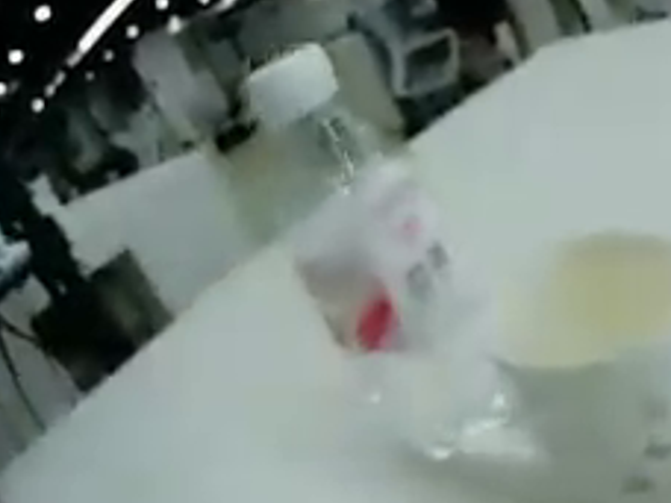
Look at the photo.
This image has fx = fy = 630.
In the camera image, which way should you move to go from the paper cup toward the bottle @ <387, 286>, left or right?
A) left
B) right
A
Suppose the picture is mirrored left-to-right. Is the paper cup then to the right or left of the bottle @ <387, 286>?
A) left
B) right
A
